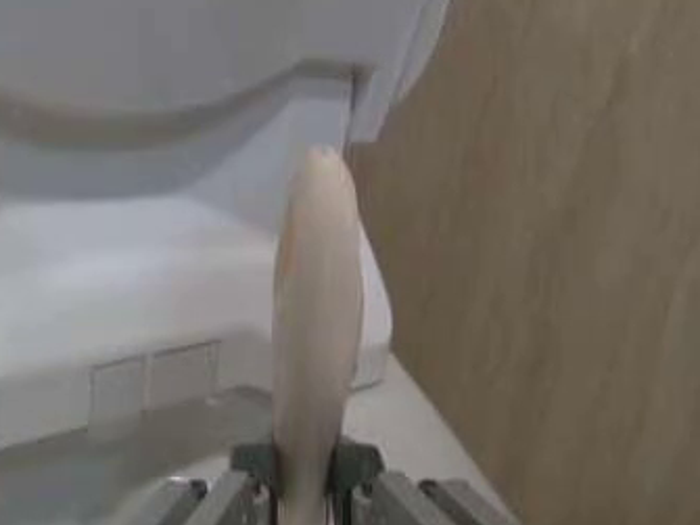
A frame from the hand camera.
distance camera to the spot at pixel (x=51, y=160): 0.331 m.
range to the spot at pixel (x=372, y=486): 0.169 m.
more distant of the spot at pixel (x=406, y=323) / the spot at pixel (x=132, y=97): The spot at pixel (x=406, y=323).
